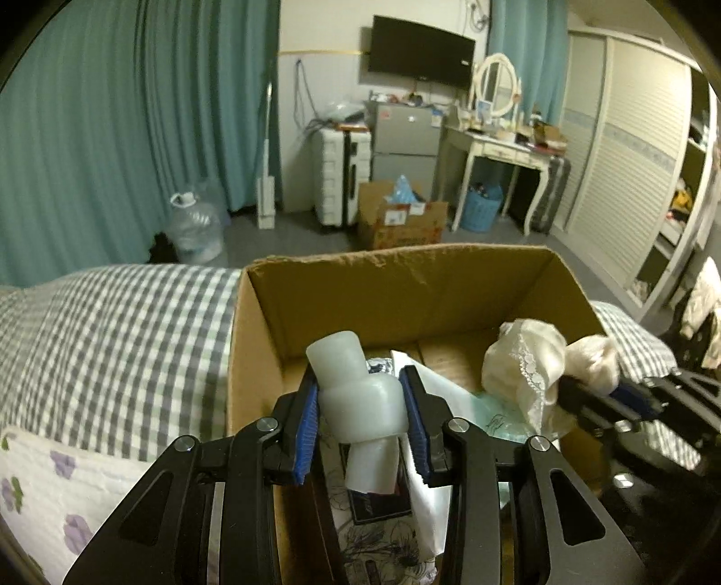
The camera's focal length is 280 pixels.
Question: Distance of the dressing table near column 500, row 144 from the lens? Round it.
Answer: 139 centimetres

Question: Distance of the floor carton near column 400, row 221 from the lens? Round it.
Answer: 133 centimetres

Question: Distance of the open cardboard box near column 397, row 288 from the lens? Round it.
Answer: 18 centimetres

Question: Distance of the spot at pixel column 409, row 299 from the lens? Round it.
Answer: 19 centimetres

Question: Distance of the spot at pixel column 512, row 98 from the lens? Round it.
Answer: 142 centimetres

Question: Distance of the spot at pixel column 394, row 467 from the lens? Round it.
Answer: 9 centimetres

